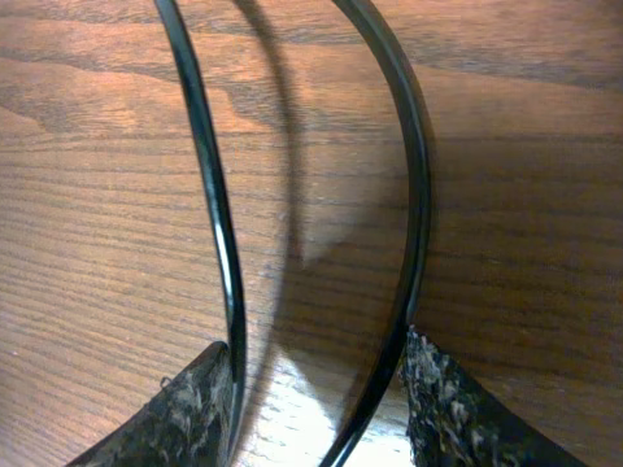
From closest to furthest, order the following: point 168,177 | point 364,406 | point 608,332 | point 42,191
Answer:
point 608,332 < point 364,406 < point 168,177 < point 42,191

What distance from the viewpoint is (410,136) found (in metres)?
0.093

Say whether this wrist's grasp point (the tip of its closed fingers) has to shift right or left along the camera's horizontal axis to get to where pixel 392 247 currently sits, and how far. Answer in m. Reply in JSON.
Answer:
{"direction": "right", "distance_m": 0.019}

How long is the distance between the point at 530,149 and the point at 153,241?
0.102 meters

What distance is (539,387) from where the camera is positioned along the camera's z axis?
86 mm

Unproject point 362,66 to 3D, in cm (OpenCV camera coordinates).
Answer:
(1.2, -3.9, 9.7)

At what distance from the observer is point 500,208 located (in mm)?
87

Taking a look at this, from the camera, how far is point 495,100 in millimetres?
86

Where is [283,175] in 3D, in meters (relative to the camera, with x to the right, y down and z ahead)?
(-0.007, -0.015, 0.107)

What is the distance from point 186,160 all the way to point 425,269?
0.072 meters

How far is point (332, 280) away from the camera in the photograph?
0.103 meters

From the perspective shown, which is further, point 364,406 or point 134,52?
point 134,52

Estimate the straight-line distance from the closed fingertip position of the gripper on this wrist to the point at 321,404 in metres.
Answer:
0.015

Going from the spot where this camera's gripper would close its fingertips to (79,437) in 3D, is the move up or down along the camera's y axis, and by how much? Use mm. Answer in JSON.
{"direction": "down", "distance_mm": 36}

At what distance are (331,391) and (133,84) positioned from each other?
104 mm

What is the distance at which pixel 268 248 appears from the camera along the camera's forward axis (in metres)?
0.110

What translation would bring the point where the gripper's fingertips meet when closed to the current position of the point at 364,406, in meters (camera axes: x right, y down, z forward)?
(0.013, 0.007, 0.006)

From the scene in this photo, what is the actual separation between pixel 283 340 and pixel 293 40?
76 mm

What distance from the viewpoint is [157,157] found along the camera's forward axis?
0.403ft

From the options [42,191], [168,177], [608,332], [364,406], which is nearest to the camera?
[608,332]

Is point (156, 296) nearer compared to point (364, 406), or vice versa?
point (364, 406)

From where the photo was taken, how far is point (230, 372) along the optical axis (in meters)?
0.090

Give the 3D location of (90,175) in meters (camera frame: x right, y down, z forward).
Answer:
(-0.071, -0.019, 0.134)

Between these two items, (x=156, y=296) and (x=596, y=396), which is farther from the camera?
(x=156, y=296)

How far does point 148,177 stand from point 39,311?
0.071 meters

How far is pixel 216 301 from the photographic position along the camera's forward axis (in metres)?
0.118
